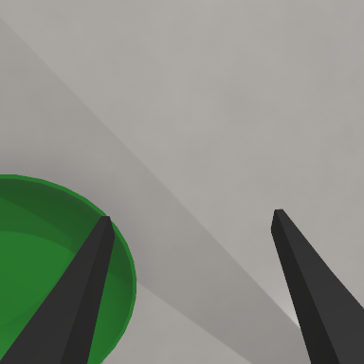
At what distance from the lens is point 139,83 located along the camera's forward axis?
0.236 meters

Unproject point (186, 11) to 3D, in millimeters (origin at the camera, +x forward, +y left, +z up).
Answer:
(234, -4, 140)

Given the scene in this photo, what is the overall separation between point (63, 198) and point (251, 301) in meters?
0.218

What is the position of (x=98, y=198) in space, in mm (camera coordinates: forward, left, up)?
(246, 72, -14)

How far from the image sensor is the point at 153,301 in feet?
0.906

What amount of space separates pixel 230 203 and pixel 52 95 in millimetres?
180

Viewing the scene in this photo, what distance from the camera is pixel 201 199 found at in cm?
26.7

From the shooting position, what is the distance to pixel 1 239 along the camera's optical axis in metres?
0.232

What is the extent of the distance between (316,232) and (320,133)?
10.6cm

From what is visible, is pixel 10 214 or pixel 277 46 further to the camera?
pixel 277 46

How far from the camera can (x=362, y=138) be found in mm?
294

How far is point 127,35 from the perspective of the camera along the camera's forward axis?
22.8cm

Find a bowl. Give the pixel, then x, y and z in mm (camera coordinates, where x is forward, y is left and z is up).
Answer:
(21, 263), at (238, 133, -68)

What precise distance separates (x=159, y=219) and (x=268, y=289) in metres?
0.145

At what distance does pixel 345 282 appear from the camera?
326 millimetres

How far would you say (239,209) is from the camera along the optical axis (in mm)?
278
